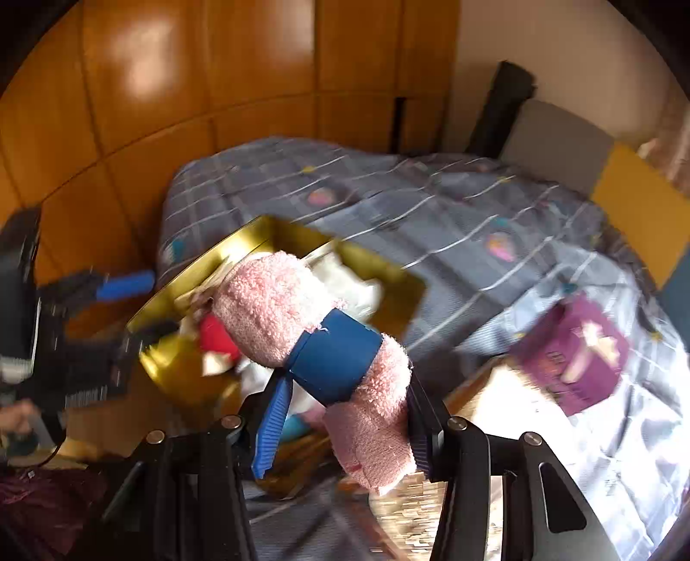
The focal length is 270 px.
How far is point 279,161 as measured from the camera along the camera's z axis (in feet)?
2.183

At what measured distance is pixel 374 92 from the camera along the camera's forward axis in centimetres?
85.3

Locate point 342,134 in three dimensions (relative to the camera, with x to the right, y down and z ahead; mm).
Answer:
(-2, -694, 949)

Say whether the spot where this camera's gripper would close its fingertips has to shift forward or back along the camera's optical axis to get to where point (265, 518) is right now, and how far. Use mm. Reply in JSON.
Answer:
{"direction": "forward", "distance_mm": 51}

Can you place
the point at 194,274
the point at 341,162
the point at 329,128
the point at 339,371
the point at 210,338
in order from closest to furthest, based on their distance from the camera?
the point at 339,371, the point at 210,338, the point at 194,274, the point at 341,162, the point at 329,128

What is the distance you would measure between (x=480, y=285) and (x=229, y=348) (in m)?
0.350

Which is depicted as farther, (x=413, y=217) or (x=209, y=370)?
(x=413, y=217)

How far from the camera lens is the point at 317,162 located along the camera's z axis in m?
0.646

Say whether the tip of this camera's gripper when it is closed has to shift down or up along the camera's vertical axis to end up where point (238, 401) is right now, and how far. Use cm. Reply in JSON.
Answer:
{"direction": "down", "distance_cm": 7.1}

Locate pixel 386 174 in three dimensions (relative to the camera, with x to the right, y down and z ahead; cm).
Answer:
(10.8, -31.8, 60.6)

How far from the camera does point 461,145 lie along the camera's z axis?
1.140 meters

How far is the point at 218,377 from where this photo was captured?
27.3 cm

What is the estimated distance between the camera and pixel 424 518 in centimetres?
11.0

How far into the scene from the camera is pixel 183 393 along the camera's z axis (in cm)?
25.6

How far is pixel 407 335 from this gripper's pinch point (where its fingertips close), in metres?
0.200

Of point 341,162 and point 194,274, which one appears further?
point 341,162

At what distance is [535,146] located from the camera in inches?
24.66

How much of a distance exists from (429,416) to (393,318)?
0.253 m

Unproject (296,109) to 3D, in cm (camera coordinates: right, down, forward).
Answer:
(-17.1, -69.7, 77.2)

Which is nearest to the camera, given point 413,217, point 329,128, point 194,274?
point 194,274

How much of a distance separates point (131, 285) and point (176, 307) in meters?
0.132

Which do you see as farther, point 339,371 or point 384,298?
point 384,298

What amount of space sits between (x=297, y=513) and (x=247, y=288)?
21.7 cm

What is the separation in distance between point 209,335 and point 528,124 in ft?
3.637

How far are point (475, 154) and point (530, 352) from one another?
3.384 ft

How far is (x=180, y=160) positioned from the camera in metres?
0.673

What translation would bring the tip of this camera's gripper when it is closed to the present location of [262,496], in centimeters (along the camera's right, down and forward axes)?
(-7.8, 15.0, 6.5)
